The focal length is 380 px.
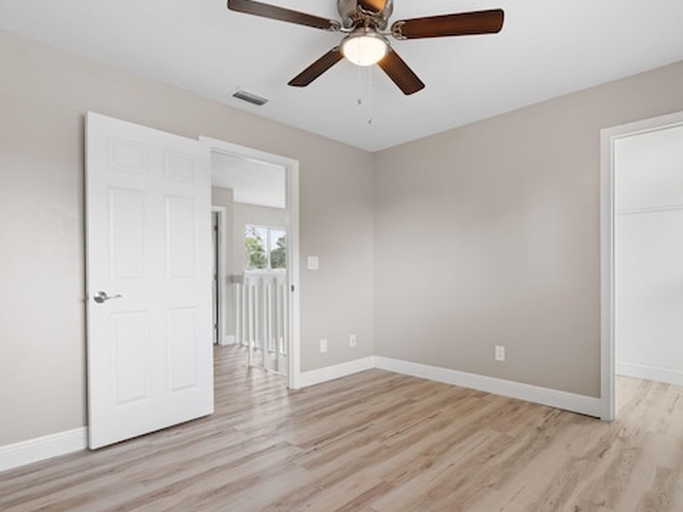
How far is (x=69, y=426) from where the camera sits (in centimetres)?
246

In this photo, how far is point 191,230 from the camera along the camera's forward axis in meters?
2.97

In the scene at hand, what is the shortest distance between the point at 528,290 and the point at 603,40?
187 centimetres

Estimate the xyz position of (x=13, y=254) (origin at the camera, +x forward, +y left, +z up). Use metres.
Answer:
(2.31, 1.92, 0.00)

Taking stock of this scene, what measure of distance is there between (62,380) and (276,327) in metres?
2.21

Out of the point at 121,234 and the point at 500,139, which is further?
the point at 500,139

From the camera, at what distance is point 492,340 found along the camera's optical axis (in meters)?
3.45

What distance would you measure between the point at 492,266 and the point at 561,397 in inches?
48.1

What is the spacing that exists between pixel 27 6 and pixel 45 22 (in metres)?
0.13

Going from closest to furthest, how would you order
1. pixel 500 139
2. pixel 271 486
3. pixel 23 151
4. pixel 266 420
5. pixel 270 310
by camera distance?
pixel 271 486, pixel 23 151, pixel 266 420, pixel 500 139, pixel 270 310

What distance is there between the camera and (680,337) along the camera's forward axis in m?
3.52

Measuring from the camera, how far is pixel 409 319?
4139 millimetres

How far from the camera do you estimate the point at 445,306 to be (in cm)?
382

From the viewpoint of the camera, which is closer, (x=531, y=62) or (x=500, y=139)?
(x=531, y=62)

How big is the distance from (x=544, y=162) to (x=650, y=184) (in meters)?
1.58

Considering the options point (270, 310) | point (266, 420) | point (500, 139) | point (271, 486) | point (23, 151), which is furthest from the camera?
point (270, 310)

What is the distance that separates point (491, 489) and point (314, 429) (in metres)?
1.26

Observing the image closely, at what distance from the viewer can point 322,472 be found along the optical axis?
2.13 metres

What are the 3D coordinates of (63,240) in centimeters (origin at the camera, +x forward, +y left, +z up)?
(248, 175, 10)

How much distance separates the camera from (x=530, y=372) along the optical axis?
126 inches

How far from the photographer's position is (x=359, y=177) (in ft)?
14.6

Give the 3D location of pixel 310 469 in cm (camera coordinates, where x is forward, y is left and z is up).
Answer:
(217, 17, -123)

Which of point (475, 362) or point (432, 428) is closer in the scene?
point (432, 428)
